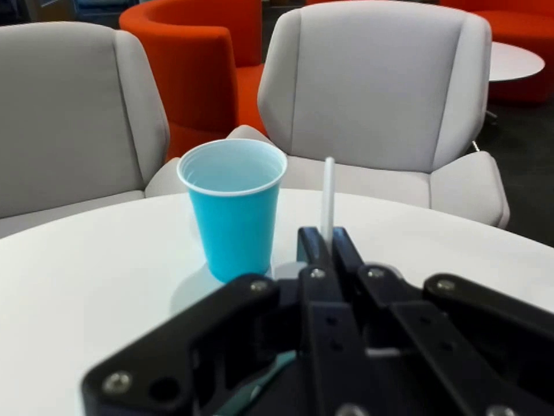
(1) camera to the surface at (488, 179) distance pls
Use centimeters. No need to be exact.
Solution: It's 87cm away.
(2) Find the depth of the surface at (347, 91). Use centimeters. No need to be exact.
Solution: Looks like 116cm.
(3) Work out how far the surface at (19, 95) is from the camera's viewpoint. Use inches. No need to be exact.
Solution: About 35in.
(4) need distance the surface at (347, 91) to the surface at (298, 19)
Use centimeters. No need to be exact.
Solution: I get 23cm.
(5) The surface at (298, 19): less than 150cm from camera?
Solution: Yes.
